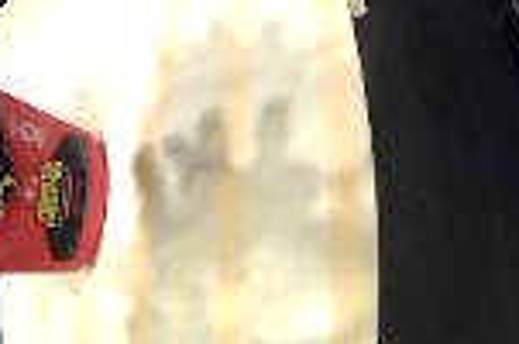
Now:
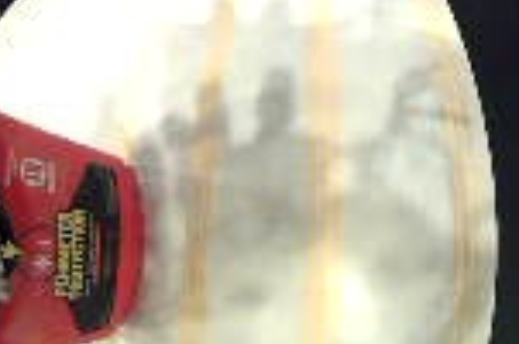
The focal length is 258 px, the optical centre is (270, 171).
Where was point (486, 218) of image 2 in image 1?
[368, 162]
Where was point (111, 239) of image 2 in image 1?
[81, 187]
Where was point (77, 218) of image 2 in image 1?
[56, 167]
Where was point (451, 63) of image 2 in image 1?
[346, 45]
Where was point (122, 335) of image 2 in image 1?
[85, 276]
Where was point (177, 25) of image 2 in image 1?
[139, 31]
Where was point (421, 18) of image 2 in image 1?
[326, 13]
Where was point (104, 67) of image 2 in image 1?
[82, 66]
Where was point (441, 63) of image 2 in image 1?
[336, 46]
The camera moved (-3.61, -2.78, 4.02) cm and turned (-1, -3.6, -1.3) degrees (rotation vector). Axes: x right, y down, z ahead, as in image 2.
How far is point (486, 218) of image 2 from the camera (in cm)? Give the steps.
Same point in image 1: (368, 162)
Lens distortion: too large to triangulate
Estimated depth ≈ 9.6 cm
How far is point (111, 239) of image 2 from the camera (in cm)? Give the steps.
Same point in image 1: (81, 187)
Lens distortion: too large to triangulate
Estimated depth ≈ 11.1 cm
